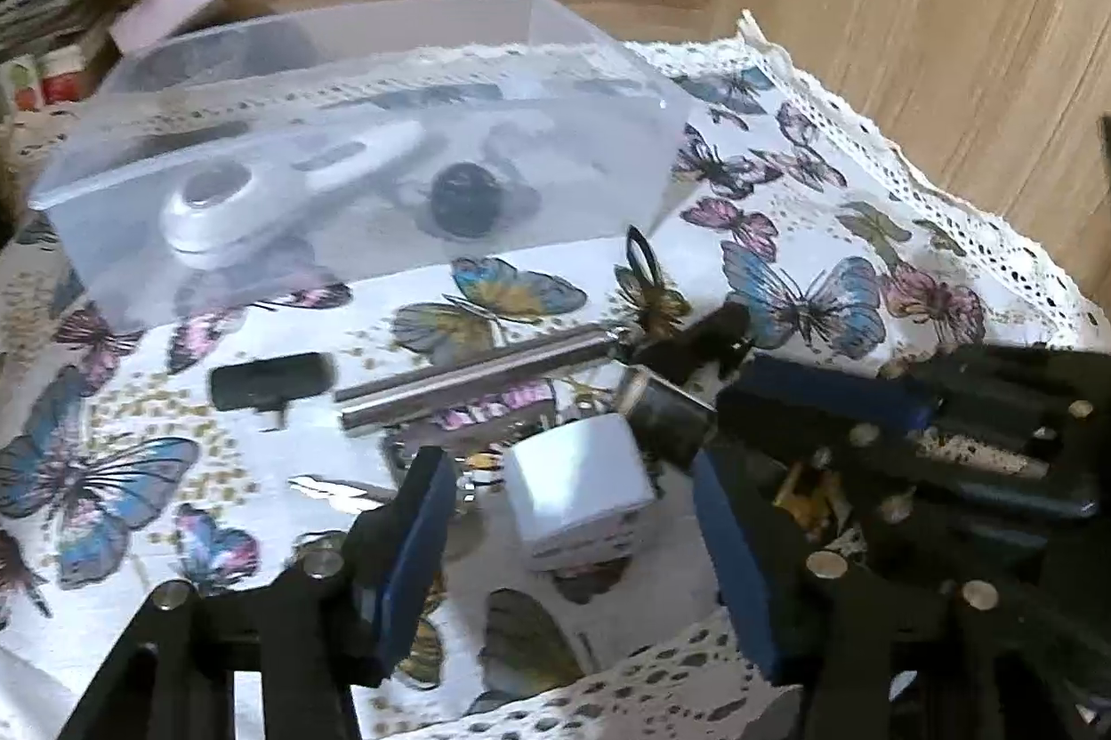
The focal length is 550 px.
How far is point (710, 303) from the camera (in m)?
0.236
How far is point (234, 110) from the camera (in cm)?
27.1
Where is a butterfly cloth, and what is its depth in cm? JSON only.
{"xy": [808, 298], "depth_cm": 24.9}
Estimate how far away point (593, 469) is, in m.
0.132
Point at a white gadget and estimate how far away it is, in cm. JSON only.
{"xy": [221, 209], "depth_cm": 15.5}
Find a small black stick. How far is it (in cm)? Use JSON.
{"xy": [271, 382], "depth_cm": 16.4}
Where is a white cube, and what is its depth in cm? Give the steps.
Pixel: (581, 494)
Endpoints: (514, 515), (648, 474)
Size in the image = √((648 - 514)² + (515 - 474)²) = 140 px
Real size ≈ 3.5 cm
Distance = focal length × real size / size in the image = 550 × 3.5 / 140 = 13.8 cm
